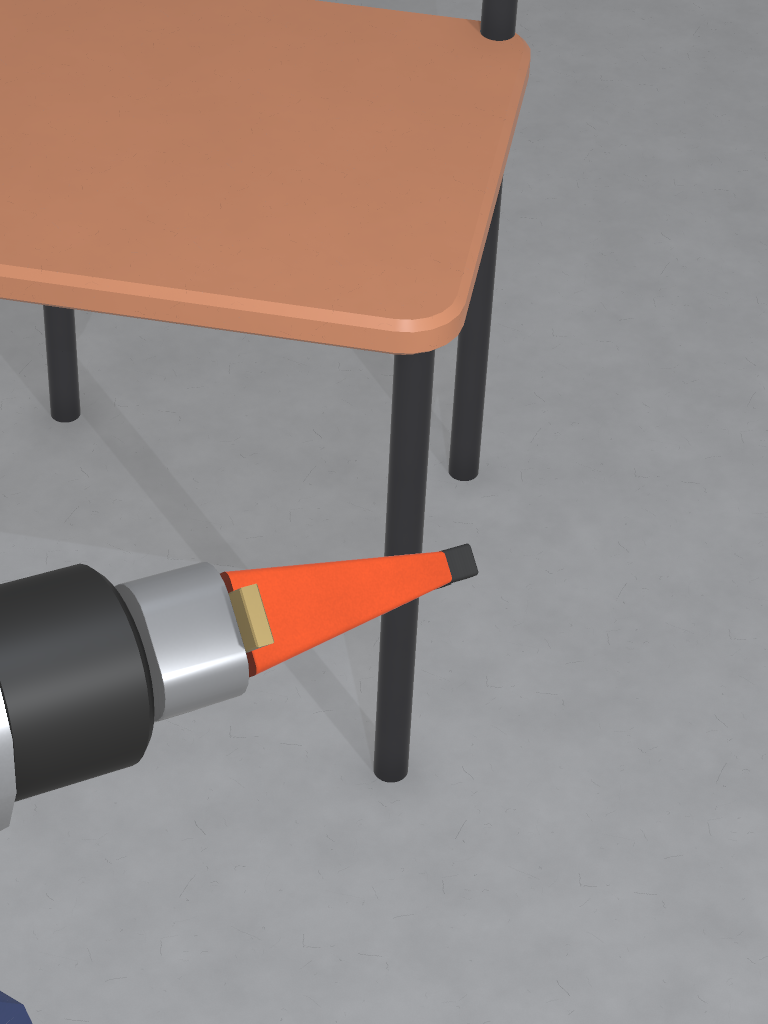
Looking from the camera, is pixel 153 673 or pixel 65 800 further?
pixel 65 800

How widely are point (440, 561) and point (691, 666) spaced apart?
50.64 inches

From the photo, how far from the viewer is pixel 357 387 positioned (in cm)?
228.0

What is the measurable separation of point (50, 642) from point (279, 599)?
0.08 m

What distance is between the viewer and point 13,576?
206.3 centimetres

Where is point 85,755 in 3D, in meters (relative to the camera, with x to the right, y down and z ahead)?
(-0.086, 0.070, 0.684)

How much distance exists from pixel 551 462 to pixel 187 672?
1538 mm

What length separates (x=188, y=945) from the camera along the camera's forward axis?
1770mm

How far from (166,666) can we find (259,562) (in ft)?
4.62

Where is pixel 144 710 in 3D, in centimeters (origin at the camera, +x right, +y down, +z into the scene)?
(-6.9, 5.8, 68.7)

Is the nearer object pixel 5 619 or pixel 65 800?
pixel 5 619

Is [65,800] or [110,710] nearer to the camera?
[110,710]

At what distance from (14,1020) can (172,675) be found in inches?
7.62

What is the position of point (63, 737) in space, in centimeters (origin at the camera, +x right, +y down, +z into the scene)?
(-9.1, 6.4, 67.5)

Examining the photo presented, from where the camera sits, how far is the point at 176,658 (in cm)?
68.5

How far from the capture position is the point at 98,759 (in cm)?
68.8

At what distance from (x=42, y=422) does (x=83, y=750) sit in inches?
61.64

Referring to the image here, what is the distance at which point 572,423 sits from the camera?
2.25 m

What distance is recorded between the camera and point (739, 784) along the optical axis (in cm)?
191.2

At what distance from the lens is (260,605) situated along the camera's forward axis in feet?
2.26

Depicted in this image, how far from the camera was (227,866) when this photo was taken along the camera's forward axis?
1828mm
